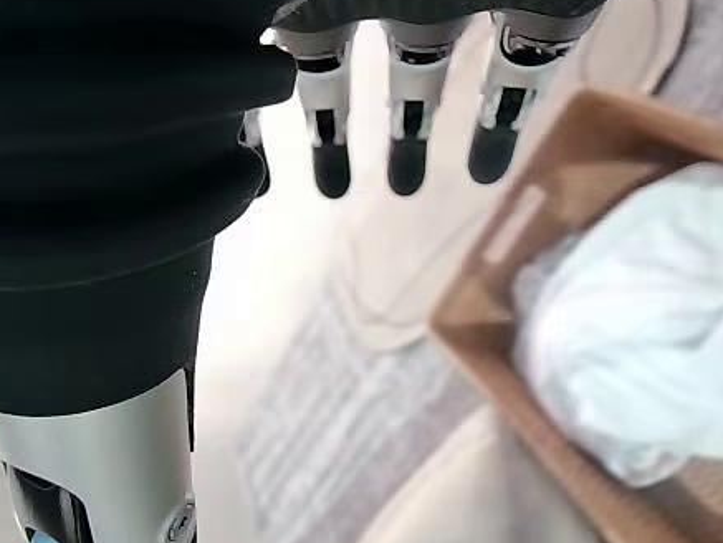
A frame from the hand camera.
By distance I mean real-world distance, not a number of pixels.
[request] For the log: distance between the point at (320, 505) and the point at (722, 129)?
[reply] That's roughly 85.5 centimetres.
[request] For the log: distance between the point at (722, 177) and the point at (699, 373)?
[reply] That's roughly 16.9 centimetres.
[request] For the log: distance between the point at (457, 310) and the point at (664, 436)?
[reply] That's roughly 22.3 centimetres.
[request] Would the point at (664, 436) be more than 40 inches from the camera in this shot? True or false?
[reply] false
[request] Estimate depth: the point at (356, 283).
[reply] That's 107.2 centimetres.
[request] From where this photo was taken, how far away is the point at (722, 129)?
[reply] It's 42.1 centimetres away.
